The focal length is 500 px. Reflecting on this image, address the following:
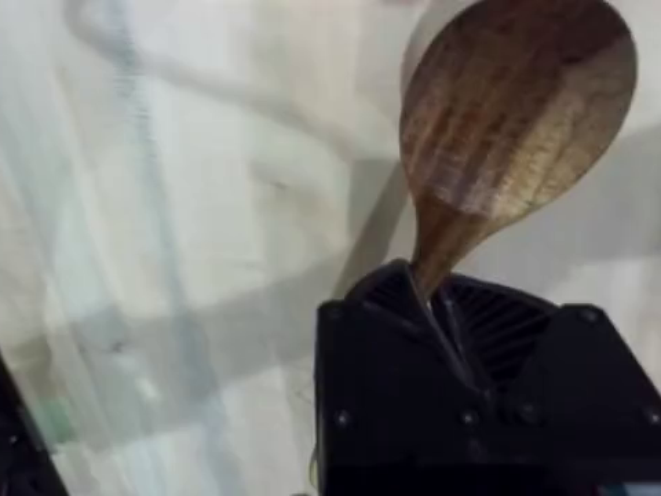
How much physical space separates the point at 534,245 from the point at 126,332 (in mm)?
256

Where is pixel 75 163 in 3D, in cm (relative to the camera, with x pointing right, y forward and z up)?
(-14.3, 27.5, 4.7)

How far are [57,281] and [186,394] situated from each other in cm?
11.3

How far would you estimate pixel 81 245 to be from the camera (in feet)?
0.974

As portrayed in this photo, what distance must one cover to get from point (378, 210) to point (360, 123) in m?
0.048

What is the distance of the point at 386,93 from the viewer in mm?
252

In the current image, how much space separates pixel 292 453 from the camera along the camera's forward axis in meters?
0.358

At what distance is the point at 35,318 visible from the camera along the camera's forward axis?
321mm

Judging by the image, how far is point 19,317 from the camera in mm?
321

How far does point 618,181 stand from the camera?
26.4 centimetres

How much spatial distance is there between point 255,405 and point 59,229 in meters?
0.170

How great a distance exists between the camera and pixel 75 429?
36.0cm

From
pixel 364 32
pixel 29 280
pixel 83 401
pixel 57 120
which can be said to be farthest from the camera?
pixel 83 401

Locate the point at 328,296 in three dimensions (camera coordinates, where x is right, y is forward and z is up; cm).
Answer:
(-0.1, 30.2, -3.0)

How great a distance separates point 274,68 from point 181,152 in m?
0.068

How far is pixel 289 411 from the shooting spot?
342 millimetres

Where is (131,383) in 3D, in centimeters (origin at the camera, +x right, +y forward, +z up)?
(-13.7, 34.0, -9.4)

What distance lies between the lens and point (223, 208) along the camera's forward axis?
0.926ft

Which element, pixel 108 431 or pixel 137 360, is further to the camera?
pixel 108 431

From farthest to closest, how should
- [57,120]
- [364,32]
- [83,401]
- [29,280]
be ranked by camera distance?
[83,401] → [29,280] → [57,120] → [364,32]

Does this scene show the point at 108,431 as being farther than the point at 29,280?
Yes

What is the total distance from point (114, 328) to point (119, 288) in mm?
31
